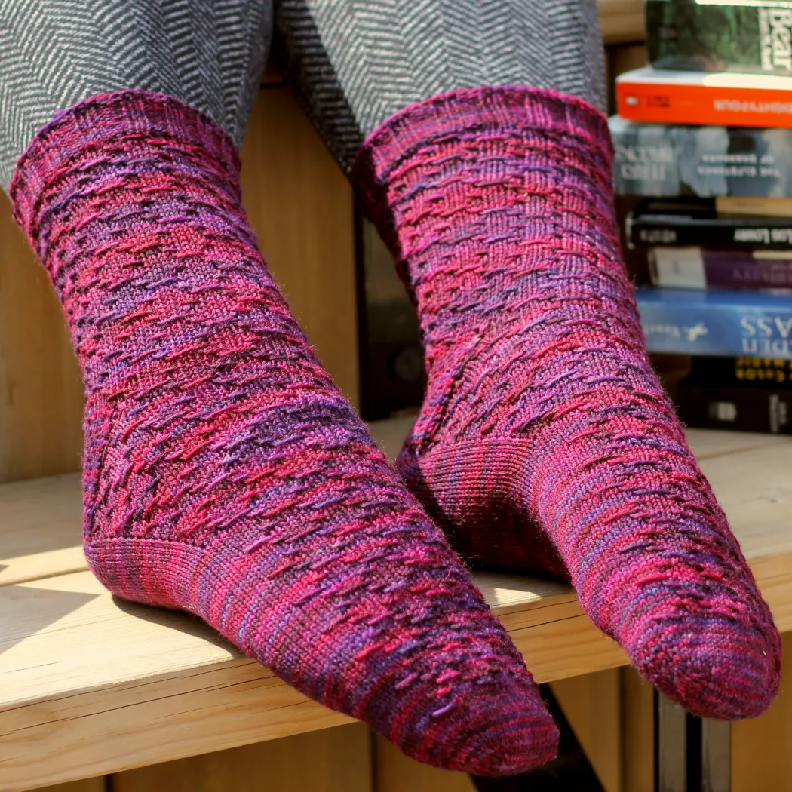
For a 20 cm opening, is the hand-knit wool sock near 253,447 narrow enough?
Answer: Yes
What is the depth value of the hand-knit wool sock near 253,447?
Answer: About 59.8 cm
